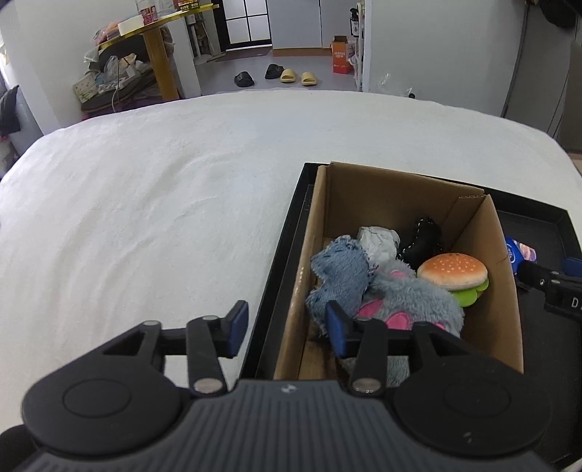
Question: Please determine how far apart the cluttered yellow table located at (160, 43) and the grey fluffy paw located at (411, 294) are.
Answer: 117.8cm

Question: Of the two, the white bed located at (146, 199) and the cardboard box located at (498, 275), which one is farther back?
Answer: the white bed

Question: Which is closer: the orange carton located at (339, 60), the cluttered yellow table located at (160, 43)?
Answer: the cluttered yellow table

